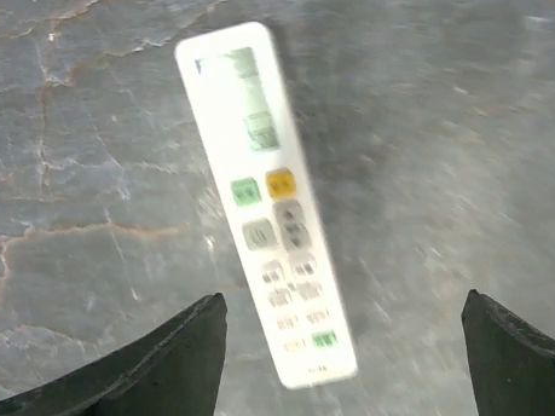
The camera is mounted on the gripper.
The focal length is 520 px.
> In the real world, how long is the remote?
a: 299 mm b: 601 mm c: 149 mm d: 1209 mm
c
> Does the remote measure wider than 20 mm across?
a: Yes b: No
a
